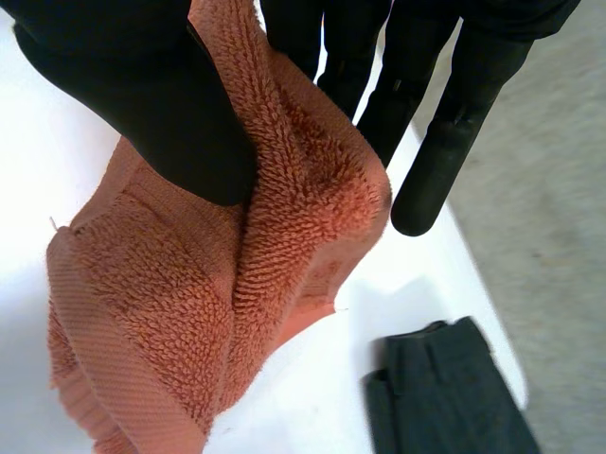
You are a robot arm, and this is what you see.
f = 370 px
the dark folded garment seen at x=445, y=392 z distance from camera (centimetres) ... 38.6
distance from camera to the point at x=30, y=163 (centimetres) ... 27.0
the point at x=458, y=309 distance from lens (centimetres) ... 61.1
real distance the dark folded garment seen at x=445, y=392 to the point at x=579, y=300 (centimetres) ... 40.0
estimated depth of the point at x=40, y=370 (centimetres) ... 23.0
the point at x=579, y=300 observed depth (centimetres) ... 62.2
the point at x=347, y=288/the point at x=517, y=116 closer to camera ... point at x=347, y=288
